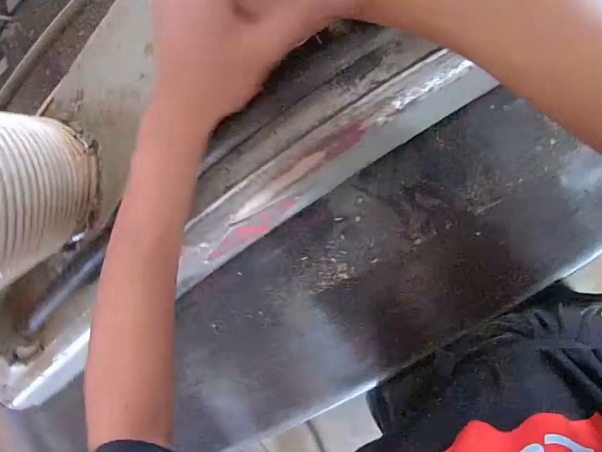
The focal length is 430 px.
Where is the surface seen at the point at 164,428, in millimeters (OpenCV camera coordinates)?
(-101, 143, 277)

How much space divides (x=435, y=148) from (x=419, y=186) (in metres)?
0.047

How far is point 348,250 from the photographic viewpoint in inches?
19.96

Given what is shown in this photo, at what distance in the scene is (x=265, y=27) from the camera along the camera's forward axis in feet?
0.748

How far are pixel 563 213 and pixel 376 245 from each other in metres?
0.229

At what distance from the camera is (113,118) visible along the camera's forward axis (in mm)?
342

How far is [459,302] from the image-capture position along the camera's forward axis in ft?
1.596

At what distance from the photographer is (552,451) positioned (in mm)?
172

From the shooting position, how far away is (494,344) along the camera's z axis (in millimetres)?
409

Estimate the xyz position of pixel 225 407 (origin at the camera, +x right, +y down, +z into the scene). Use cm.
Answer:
(-11.1, 25.4, 57.0)

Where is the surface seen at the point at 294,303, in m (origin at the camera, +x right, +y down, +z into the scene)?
(-0.009, 0.095, 0.530)

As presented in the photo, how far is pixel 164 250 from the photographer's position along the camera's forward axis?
27.6cm

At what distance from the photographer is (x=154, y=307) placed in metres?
0.273

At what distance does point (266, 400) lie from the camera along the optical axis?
1.827ft
